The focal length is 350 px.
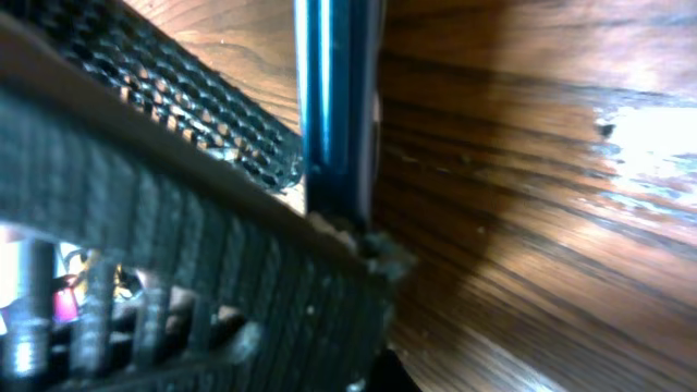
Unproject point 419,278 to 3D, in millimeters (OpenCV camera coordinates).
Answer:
(22, 25, 103)

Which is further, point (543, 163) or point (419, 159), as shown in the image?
point (419, 159)

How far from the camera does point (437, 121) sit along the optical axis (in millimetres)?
88

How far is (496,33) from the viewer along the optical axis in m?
0.072

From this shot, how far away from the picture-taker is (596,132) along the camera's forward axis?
63 mm

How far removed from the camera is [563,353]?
0.248 ft

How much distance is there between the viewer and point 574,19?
6.2 centimetres

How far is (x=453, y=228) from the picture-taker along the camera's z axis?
0.091m

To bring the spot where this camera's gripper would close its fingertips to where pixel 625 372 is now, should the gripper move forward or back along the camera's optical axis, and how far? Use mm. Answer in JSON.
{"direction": "back", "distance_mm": 27}

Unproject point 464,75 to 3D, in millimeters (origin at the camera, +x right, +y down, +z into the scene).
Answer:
(27, -27, 80)

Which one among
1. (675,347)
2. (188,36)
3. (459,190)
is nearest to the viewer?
(675,347)

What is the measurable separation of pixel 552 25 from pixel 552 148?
2.3 centimetres

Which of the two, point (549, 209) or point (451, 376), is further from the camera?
point (451, 376)

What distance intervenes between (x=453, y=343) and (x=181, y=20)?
0.217 metres

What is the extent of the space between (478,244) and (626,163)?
0.035 m

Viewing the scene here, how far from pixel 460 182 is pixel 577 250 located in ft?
0.093

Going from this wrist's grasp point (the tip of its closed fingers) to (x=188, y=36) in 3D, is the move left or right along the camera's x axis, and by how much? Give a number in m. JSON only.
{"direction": "left", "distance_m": 0.089}

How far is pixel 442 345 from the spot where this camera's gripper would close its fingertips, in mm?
31

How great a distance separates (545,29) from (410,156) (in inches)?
1.65

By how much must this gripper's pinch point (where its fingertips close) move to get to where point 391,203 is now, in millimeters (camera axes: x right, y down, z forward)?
(14, -32, 11)

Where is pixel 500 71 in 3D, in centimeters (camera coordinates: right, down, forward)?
(3.2, -2.6, 7.3)

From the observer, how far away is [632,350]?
0.216 ft

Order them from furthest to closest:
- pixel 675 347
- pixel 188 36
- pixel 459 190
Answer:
1. pixel 188 36
2. pixel 459 190
3. pixel 675 347

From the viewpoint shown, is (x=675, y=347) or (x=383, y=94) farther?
(x=383, y=94)

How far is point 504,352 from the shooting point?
0.087 m

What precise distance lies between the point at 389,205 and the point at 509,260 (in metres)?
0.038

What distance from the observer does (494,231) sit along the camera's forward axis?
0.082m
